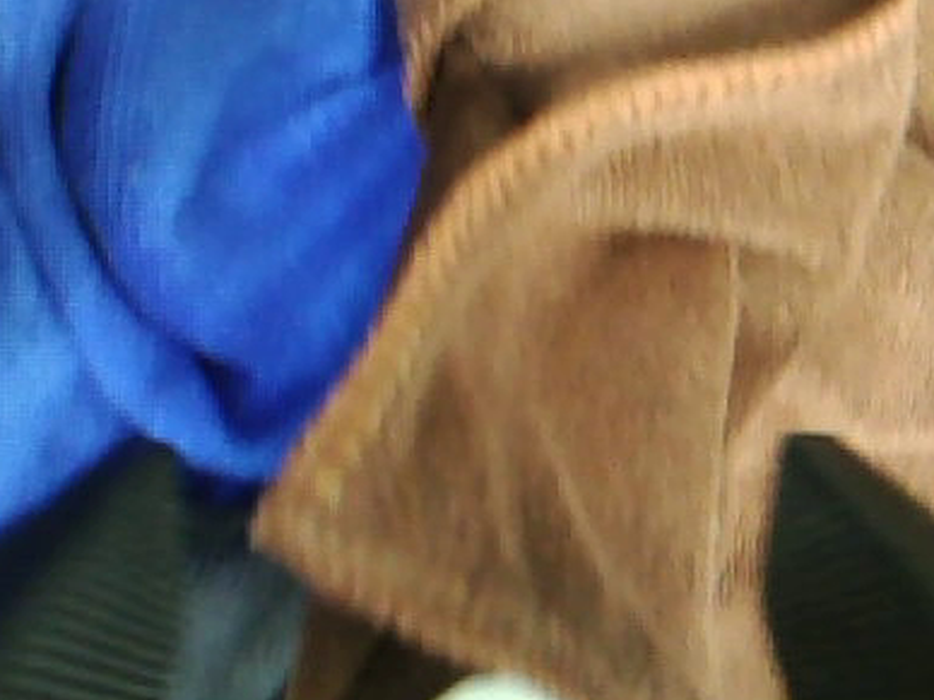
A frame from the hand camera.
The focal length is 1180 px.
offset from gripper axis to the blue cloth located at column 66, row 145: 0.05 m to the left, 0.03 m up
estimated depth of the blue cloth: 0.14 m
